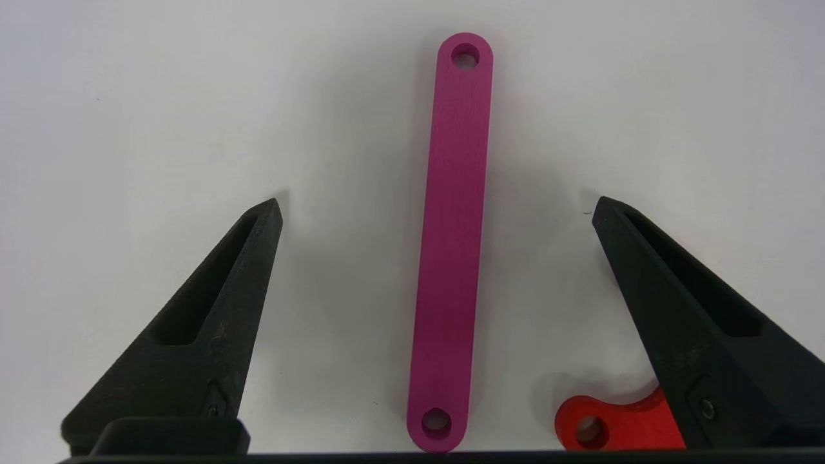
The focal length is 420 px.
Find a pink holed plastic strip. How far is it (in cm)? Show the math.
Pixel: (456, 171)
Edges: (422, 240), (480, 245)
Size in the image = sqrt((480 - 422)^2 + (245 - 240)^2) = 58 px
Physical size ≈ 1.8 cm
Distance from the camera = focal length * physical size / size in the image = 420 * 1.8 / 58 = 13.0 cm
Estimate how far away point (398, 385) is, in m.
0.130
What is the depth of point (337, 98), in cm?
14.4
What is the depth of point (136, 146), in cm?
14.3
